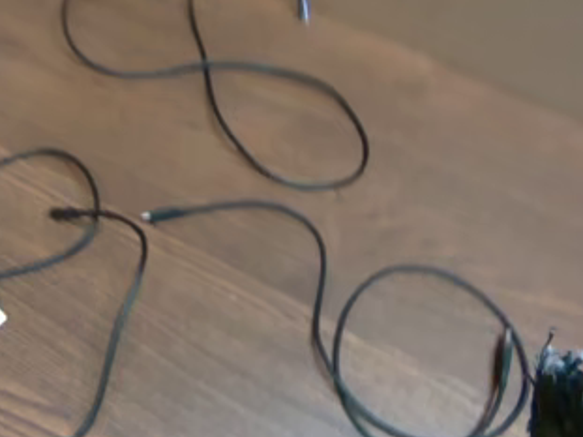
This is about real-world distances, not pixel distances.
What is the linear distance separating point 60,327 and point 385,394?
25.0 cm

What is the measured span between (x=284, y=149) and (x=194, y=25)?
7.98 inches

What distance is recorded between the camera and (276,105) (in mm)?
630

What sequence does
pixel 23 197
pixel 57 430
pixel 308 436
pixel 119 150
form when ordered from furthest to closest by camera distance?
pixel 119 150 → pixel 23 197 → pixel 308 436 → pixel 57 430

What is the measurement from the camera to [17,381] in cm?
42.6

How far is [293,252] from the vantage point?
53.2cm

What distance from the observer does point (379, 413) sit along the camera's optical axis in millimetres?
466

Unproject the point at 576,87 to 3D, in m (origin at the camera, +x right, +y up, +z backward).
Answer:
(0.313, 0.146, -0.684)

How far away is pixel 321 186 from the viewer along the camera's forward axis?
57.9 cm

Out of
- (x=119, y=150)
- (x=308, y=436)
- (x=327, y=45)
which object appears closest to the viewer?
(x=308, y=436)

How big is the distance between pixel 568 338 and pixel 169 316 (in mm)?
333

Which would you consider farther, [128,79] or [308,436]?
[128,79]

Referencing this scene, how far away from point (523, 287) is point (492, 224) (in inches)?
2.65

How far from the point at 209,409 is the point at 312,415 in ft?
0.25

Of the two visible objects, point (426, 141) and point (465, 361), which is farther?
point (426, 141)

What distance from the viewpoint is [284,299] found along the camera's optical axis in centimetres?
50.4

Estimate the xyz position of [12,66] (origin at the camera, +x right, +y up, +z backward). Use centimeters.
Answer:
(-28.5, 15.5, -59.2)

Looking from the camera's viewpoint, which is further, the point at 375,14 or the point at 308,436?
the point at 375,14

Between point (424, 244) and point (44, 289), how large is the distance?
1.077ft

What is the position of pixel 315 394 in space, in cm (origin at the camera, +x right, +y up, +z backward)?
(1.7, -13.0, -46.5)

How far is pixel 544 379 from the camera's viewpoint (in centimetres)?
9.9

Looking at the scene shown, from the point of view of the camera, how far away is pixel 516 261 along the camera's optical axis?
57.2 cm

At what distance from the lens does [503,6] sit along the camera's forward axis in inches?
25.66
